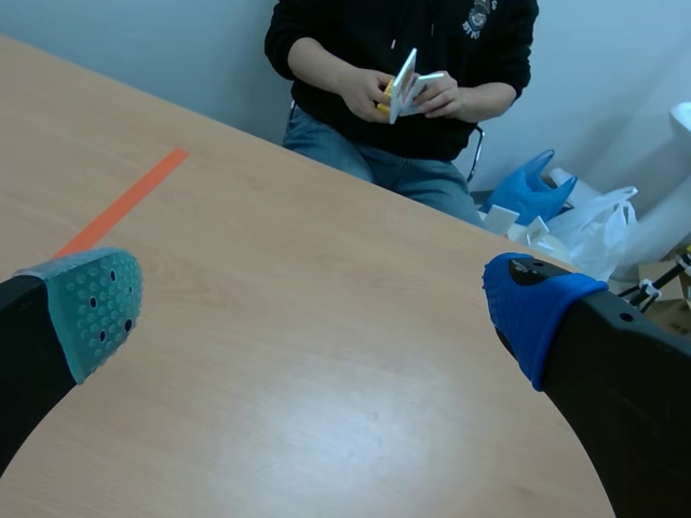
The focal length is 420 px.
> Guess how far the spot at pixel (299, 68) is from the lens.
Estimated at 80.3 centimeters.
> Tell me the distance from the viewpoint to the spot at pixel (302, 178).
Approximately 58.3 centimeters.
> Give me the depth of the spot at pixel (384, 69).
The spot at pixel (384, 69) sits about 80.5 centimeters away.
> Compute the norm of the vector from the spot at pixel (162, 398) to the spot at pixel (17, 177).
roughly 30.1 centimeters
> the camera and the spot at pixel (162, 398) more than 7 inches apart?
Yes
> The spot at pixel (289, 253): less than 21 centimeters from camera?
No
